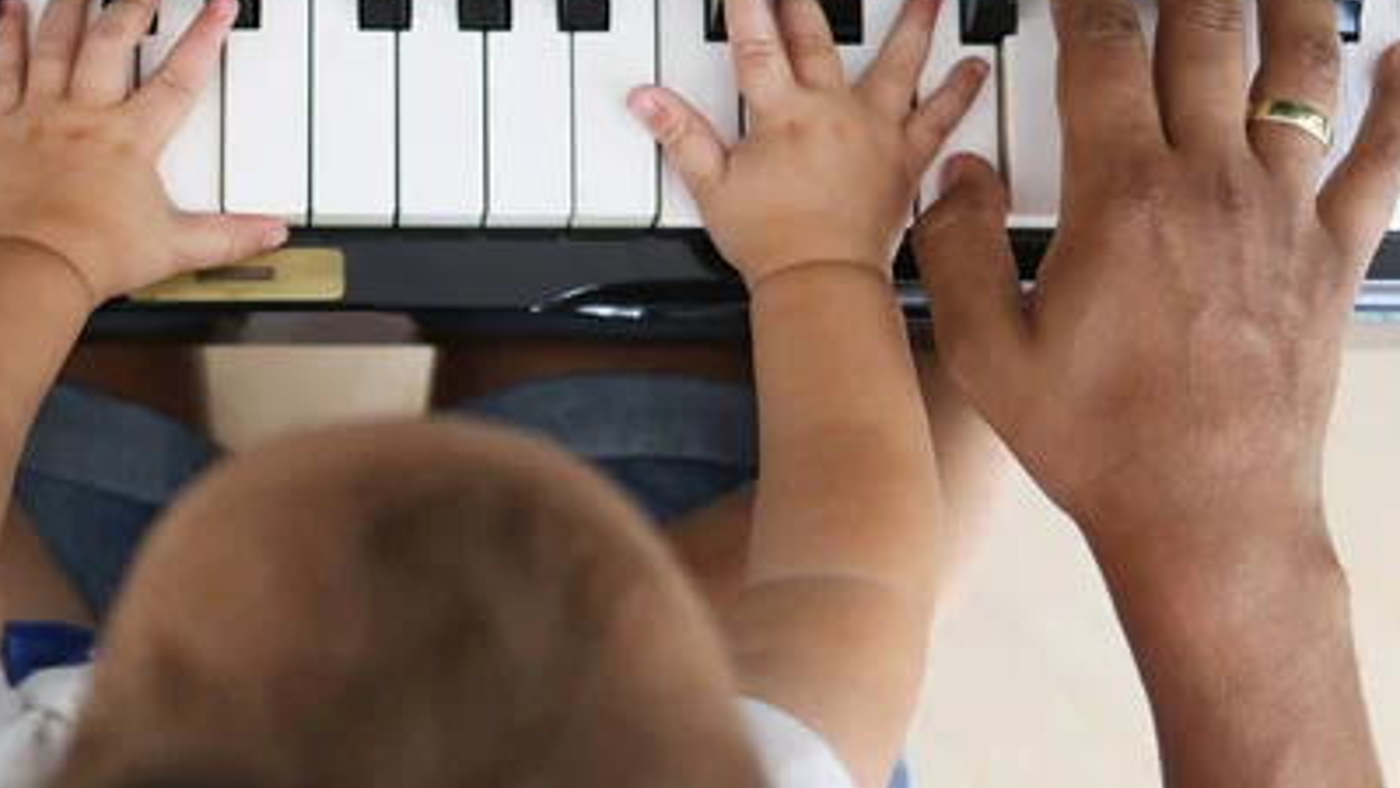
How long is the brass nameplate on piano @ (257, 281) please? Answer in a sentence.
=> At full length, the brass nameplate on piano @ (257, 281) measures close to 6.0cm.
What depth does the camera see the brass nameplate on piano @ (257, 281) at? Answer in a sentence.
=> The z-distance from the camera to the brass nameplate on piano @ (257, 281) is 73.5cm.
